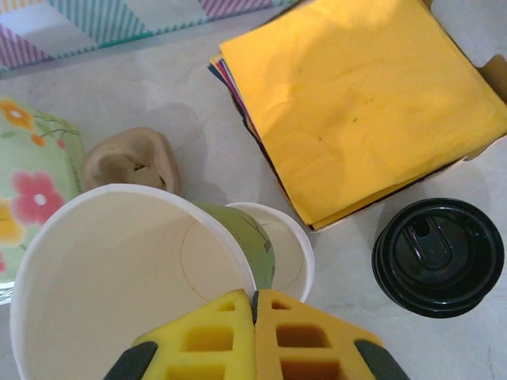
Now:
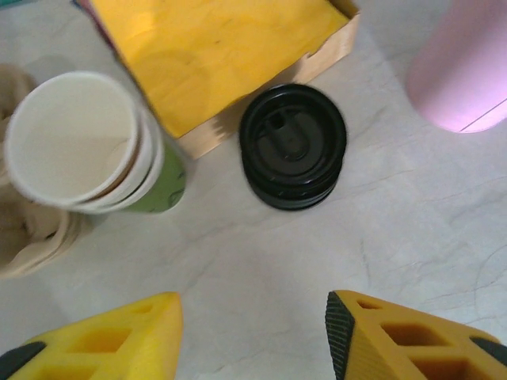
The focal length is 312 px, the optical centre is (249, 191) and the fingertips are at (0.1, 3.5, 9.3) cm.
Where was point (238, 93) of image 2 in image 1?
[376, 185]
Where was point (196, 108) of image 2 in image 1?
[327, 193]
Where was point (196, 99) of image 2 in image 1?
[328, 183]
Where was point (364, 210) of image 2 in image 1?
[496, 316]
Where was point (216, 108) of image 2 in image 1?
[350, 199]
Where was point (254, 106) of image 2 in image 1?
[403, 218]
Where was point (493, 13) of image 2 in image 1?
out of view
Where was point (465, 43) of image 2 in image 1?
out of view
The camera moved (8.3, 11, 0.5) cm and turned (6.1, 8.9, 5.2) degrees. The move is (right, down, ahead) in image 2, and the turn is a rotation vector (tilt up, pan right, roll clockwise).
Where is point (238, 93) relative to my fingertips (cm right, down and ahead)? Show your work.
Match in image 1: (376, 185)
Lens distortion: small
Corrected for the turn = (376, 185) rotated by (-6.1, -8.9, -5.2) degrees = (323, 209)
Shift in y = 209 - 93 = 116 px
Pixels from centre = 209 - 191 = 18 px
Depth = (focal length * move down - pixels from centre * move ahead) / shift = (312 * 11 - 18 * 0.5) / 116 = (3432 - 9) / 116 = 3423 / 116 = 29.5 cm
Right of the camera = (x - centre x) * depth / focal length = (238 - 249) * 29.5 / 312 = -1.0 cm
Down from the camera = (y - centre y) * depth / focal length = (93 - 191) * 29.5 / 312 = -9.3 cm
Offset = (right, down, depth) - fingertips = (-1.0, -9.3, 29.5) - (0.1, 3.5, 9.3) = (-1.1, -12.8, 20.2) cm
Between the fingers? no
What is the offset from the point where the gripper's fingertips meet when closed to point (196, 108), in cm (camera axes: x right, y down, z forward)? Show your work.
Match in image 1: (327, 193)
Lens distortion: small
Corrected for the turn = (327, 193) rotated by (-6.1, -8.9, -5.2) degrees = (279, 221)
Shift in y = 221 - 108 = 113 px
Pixels from centre = 221 - 191 = 30 px
Depth = (focal length * move down - pixels from centre * move ahead) / shift = (312 * 11 - 30 * 0.5) / 113 = (3432 - 15) / 113 = 3417 / 113 = 30.2 cm
Right of the camera = (x - centre x) * depth / focal length = (196 - 249) * 30.2 / 312 = -5.1 cm
Down from the camera = (y - centre y) * depth / focal length = (108 - 191) * 30.2 / 312 = -8.0 cm
Offset = (right, down, depth) - fingertips = (-5.1, -8.0, 30.2) - (0.1, 3.5, 9.3) = (-5.2, -11.5, 20.9) cm
Between the fingers? no
